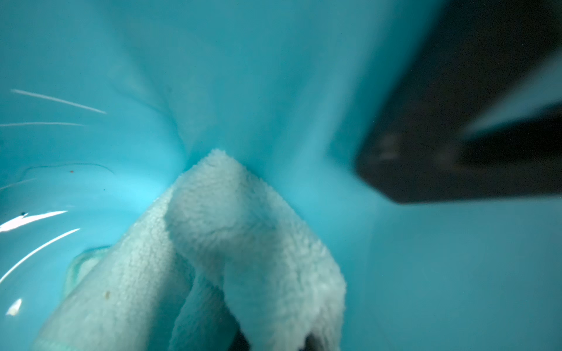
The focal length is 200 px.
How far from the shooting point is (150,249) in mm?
91

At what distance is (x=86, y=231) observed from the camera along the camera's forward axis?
11.6cm

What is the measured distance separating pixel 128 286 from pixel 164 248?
1.8 cm

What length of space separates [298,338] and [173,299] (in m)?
0.063

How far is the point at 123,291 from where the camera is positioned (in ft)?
0.271

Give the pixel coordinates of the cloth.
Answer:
(231, 242)

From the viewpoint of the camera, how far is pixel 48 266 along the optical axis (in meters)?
0.109

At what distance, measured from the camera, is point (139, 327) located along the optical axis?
0.083 m

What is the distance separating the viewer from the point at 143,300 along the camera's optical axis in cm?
8.5

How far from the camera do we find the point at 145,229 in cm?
9.5

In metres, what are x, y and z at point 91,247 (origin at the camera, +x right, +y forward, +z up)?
(-0.110, 0.119, -0.043)

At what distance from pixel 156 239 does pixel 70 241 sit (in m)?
0.064

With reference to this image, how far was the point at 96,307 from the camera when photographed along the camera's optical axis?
0.258 ft

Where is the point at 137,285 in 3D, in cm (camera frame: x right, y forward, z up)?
(-5.9, 8.5, -4.6)
